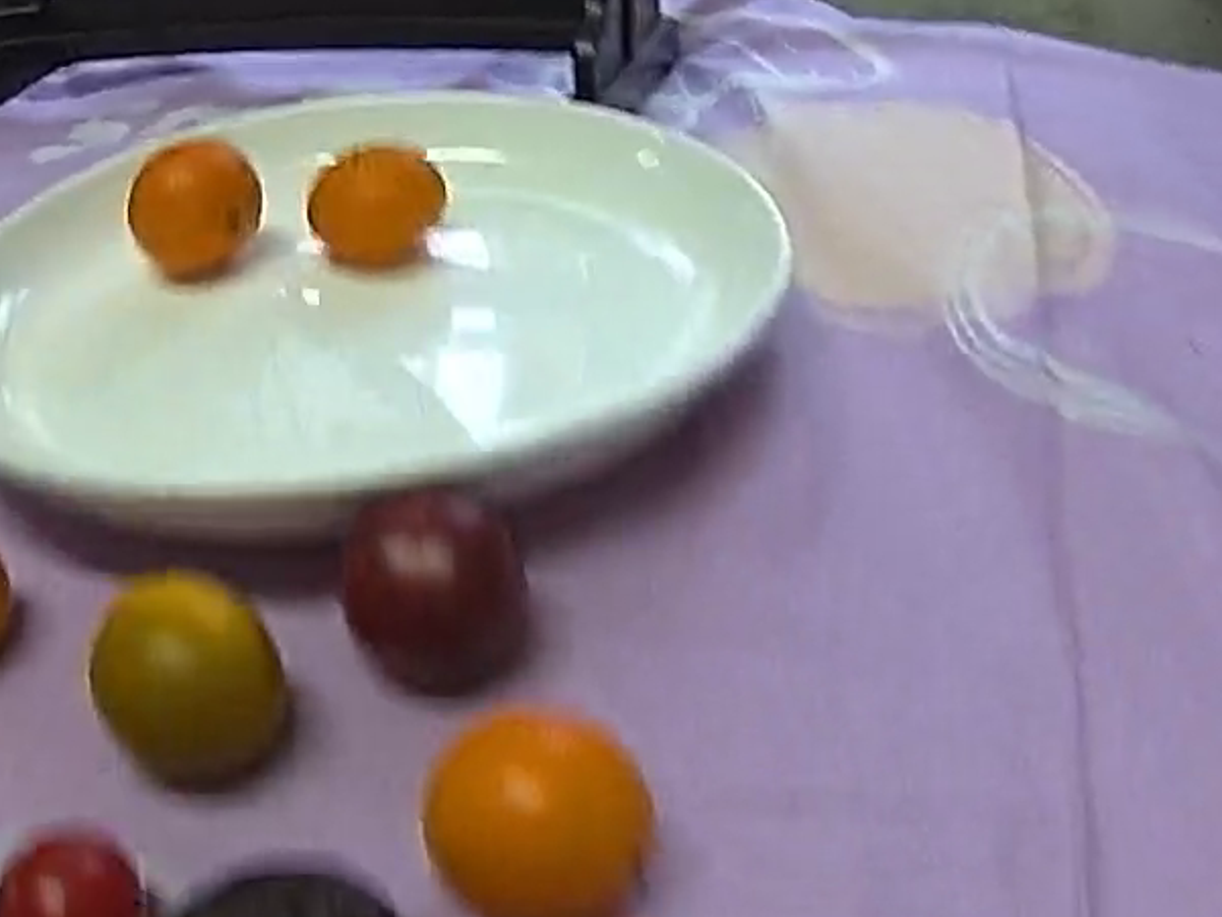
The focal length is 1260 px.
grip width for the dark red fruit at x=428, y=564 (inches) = 1.5
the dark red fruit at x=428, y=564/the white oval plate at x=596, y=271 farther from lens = white oval plate
